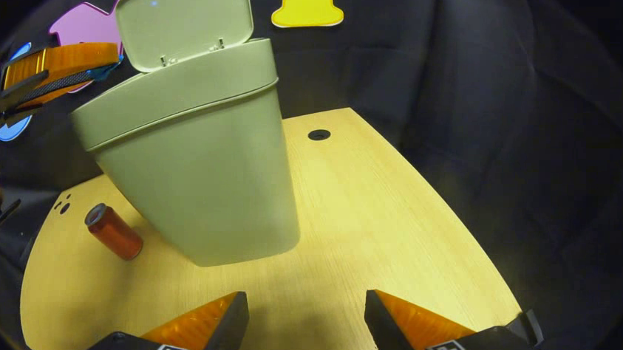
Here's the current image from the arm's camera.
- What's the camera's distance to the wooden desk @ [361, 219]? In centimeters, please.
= 34.1
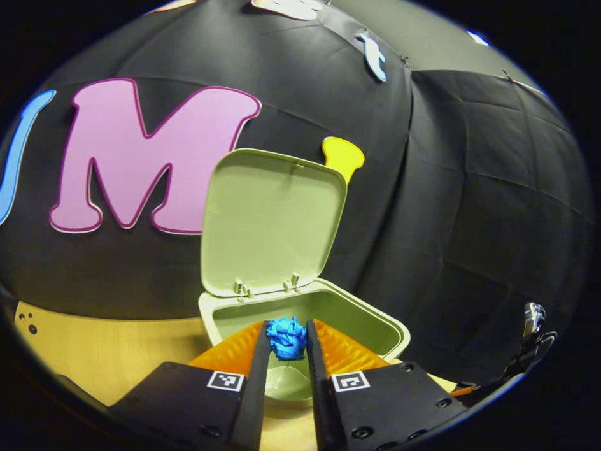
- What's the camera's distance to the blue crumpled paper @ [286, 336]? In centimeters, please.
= 11.8
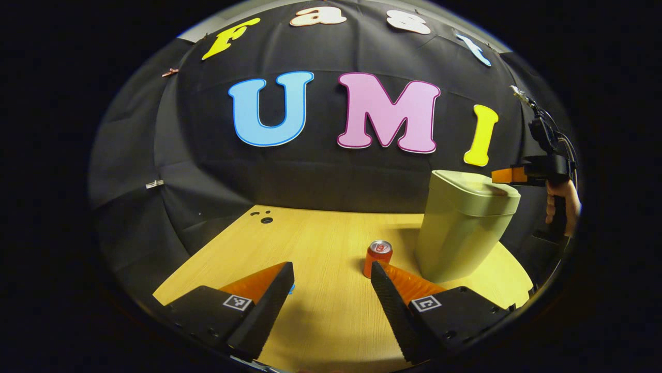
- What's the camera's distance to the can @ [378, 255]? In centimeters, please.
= 32.9
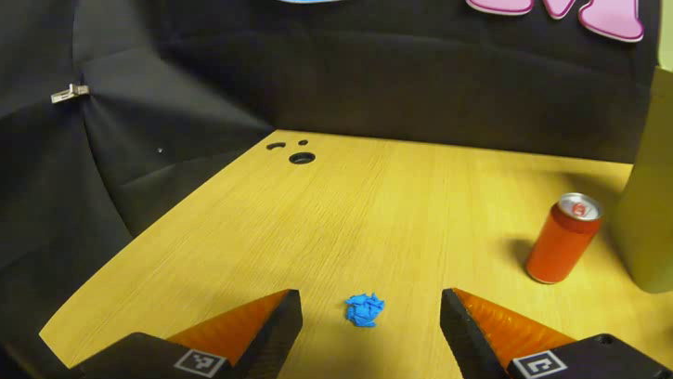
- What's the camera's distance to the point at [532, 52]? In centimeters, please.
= 37.9
